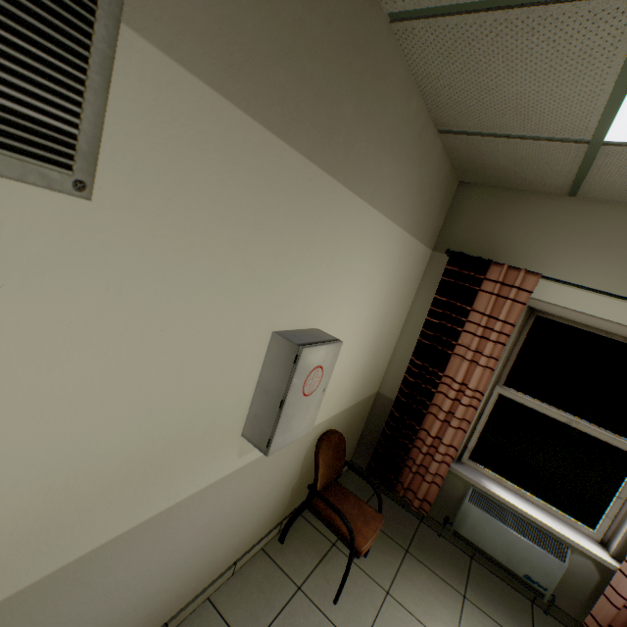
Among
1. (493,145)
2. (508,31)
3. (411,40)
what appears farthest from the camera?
(493,145)

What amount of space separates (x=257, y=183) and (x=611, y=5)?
1279 millimetres

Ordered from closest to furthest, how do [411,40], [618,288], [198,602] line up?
[411,40] → [198,602] → [618,288]

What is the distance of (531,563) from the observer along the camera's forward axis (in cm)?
262

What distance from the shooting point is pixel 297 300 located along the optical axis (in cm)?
160

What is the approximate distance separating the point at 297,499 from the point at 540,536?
6.79 ft

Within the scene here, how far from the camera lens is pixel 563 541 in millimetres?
2600

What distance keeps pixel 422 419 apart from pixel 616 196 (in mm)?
2330

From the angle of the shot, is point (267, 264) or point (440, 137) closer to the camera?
point (267, 264)

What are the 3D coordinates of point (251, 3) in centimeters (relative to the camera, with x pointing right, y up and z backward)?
(-17, 87, -88)

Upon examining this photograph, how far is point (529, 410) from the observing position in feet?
9.28

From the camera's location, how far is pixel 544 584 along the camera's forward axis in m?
2.57

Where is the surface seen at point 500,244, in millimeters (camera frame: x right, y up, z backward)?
(1694, 627, -2846)

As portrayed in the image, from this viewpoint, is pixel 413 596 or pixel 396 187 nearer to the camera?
pixel 396 187

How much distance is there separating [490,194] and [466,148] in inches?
31.0

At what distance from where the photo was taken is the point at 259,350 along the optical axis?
1.50m

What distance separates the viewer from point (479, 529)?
9.27 feet

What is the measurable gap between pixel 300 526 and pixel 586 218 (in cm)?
348

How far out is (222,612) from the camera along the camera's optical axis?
1.94m

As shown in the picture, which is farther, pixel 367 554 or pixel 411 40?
pixel 367 554

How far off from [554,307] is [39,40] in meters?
3.27

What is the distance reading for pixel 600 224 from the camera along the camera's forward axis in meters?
2.48

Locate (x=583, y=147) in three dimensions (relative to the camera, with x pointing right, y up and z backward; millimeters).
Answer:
(1565, 963, -1817)
